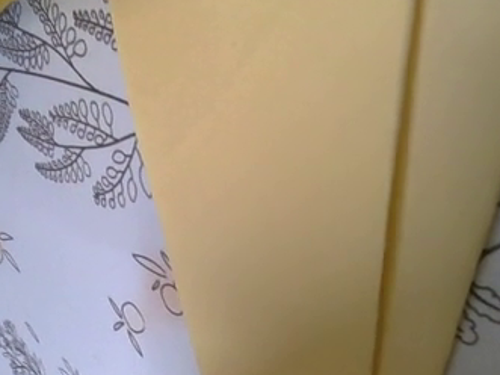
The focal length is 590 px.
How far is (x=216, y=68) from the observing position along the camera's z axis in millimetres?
69

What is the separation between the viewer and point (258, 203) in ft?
0.229

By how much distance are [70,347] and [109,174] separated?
0.045 metres

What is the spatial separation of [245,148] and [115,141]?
0.027 metres

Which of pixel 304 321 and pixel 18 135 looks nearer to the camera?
pixel 304 321

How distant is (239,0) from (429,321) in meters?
0.038

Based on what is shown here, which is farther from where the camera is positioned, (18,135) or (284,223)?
(18,135)

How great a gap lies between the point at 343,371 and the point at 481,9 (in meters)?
0.040

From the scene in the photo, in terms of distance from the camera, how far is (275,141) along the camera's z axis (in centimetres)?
6.6

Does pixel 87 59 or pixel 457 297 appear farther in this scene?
pixel 87 59

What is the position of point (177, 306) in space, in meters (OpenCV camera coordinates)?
(-0.011, 0.018, 0.086)

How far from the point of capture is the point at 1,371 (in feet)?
0.484

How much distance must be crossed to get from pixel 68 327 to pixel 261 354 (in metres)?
0.054

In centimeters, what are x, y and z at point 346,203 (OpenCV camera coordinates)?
(1.0, 0.2, 6.2)

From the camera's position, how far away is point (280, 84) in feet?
0.210

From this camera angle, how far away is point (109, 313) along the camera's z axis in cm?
10.1

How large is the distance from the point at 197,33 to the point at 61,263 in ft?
0.191

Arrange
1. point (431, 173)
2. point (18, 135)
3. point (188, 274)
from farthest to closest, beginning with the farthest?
1. point (18, 135)
2. point (188, 274)
3. point (431, 173)

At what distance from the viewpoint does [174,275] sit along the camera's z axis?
0.273ft

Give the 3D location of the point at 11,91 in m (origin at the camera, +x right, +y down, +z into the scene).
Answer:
(-0.043, -0.018, 0.105)

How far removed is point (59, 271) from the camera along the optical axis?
110 millimetres

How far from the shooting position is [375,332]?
0.063m

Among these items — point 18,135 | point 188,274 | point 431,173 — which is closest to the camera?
point 431,173
